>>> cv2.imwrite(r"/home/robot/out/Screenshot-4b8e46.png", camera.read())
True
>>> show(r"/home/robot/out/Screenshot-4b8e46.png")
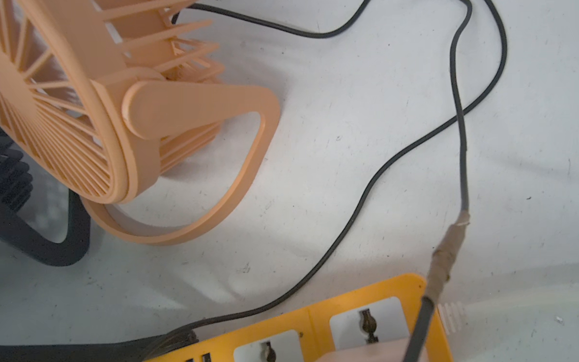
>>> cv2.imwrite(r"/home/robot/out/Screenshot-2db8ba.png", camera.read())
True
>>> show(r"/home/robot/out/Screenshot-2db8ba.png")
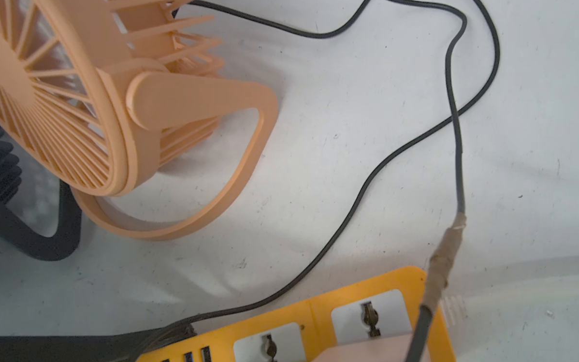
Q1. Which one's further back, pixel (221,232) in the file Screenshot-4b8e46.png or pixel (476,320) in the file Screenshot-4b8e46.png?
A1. Pixel (221,232) in the file Screenshot-4b8e46.png

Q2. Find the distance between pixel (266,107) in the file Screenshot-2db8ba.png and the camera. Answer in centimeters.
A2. 20.6 centimeters

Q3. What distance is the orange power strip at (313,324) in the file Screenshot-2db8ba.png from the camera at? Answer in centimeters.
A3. 15.2 centimeters

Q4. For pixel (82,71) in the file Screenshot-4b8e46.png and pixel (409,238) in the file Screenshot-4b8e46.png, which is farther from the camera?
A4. Pixel (409,238) in the file Screenshot-4b8e46.png

